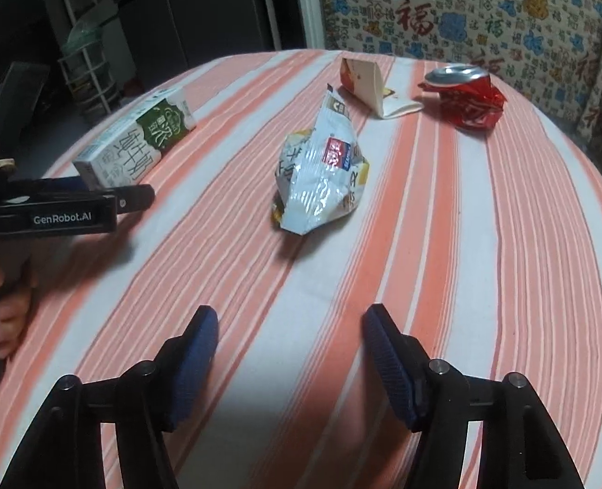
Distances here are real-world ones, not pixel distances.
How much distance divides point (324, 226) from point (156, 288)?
0.09 m

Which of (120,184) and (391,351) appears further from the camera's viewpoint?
(120,184)

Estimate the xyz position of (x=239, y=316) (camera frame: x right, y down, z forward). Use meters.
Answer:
(-0.027, 0.032, 0.121)

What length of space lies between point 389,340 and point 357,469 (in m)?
0.05

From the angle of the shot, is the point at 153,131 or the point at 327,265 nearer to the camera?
the point at 327,265

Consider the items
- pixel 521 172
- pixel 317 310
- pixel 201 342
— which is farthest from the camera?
pixel 521 172

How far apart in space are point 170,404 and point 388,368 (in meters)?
0.07

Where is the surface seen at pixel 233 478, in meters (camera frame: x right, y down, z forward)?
(-0.024, 0.086, 0.077)

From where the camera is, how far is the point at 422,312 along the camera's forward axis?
0.365 ft

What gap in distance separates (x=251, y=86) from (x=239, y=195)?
197mm

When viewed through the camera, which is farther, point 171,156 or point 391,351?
point 171,156

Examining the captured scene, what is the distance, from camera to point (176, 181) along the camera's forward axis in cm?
19.1

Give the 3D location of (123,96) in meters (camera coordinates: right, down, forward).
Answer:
(-1.230, -1.030, 1.508)

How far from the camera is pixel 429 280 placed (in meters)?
0.12

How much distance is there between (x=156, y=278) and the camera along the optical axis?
0.455 ft

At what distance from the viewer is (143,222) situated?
16.8cm

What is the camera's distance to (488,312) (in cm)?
10.5

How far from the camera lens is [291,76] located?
0.30 m

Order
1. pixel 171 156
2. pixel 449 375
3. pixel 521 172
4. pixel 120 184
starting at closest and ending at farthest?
pixel 449 375 < pixel 521 172 < pixel 120 184 < pixel 171 156

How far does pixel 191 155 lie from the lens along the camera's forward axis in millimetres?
211

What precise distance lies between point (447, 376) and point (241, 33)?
1153 mm

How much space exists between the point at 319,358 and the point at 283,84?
0.29 m

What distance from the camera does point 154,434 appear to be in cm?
4.9
